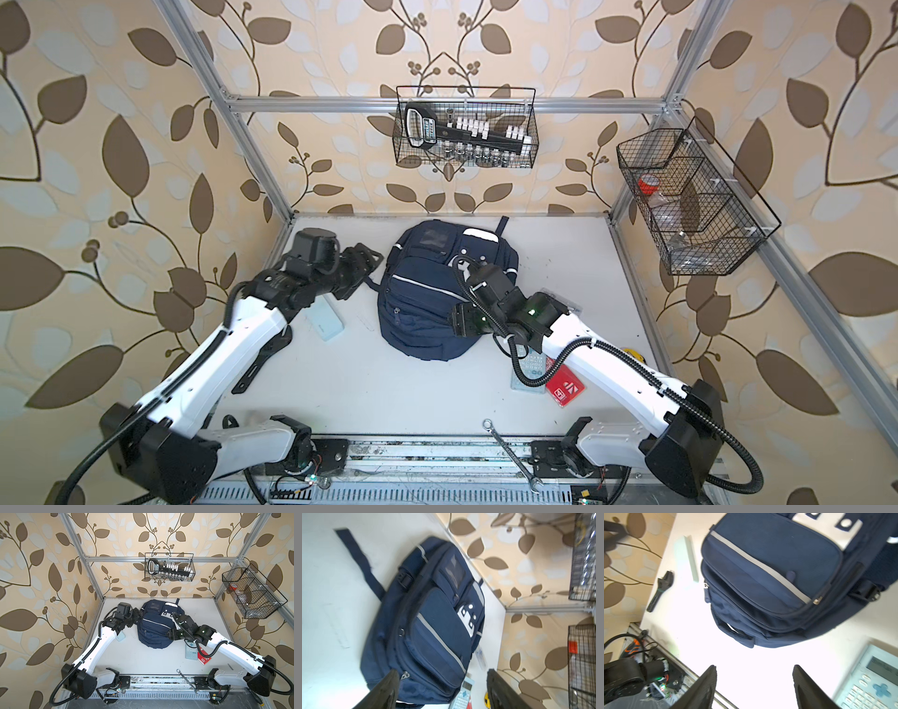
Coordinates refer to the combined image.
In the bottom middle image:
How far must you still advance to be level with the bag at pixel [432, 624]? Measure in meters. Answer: 0.171 m forward.
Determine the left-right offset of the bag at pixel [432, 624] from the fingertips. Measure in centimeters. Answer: Should be 2.4 cm left.
